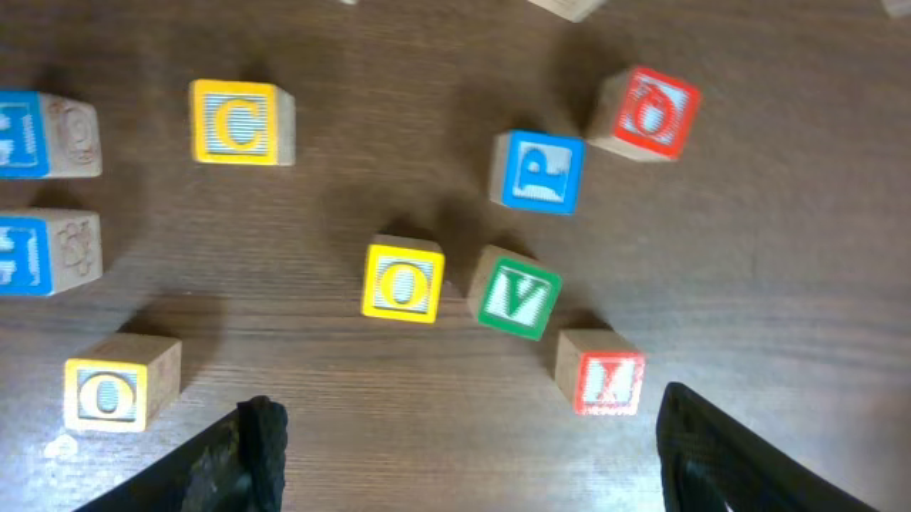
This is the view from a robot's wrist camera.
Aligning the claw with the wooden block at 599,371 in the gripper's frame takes 6.5 cm right and 6.5 cm down.
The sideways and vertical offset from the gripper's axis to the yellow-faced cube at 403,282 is 2.1 cm left and 2.1 cm down.
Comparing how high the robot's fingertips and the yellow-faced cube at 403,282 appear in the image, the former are lower.
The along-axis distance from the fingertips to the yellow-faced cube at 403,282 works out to 9.5 cm.
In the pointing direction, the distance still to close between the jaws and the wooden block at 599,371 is 9.2 cm.
